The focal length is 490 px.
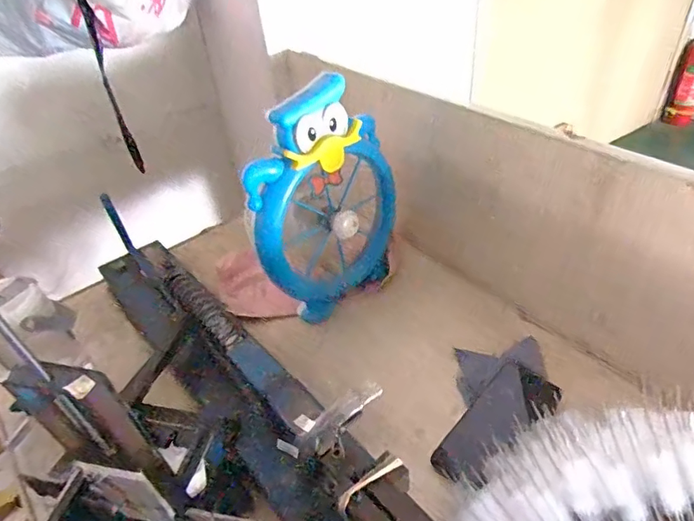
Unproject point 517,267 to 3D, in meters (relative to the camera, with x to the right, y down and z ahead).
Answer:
(0.240, 0.010, 0.669)

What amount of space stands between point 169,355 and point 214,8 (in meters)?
0.773

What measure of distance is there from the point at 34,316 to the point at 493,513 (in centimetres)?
55.7

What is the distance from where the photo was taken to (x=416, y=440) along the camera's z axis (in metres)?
0.556

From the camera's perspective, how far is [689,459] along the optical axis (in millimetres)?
340

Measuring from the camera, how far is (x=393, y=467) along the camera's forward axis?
365 mm

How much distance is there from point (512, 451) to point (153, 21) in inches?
32.75

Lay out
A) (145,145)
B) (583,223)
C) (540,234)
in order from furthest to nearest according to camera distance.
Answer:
1. (145,145)
2. (540,234)
3. (583,223)

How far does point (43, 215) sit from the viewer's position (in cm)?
97.3

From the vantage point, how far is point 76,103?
2.988 feet

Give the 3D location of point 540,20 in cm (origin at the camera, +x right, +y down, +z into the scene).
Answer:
(83.2, -102.3, 206.3)

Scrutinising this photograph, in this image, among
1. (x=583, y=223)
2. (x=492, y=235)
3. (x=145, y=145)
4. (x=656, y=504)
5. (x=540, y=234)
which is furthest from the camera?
(x=145, y=145)

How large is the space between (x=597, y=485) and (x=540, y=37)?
87.12 inches

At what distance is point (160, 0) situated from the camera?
839 millimetres

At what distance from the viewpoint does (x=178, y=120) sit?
1.176 metres

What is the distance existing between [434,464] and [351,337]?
24.7 cm

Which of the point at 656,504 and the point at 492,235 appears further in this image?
the point at 492,235

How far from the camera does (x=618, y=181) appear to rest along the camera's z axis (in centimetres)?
49.3

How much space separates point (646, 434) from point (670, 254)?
21.6 centimetres

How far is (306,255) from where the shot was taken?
69.0cm

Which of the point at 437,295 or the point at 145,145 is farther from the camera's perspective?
the point at 145,145

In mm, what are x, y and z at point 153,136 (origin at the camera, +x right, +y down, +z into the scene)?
(-431, -279, 1150)

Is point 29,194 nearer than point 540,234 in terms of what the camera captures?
No
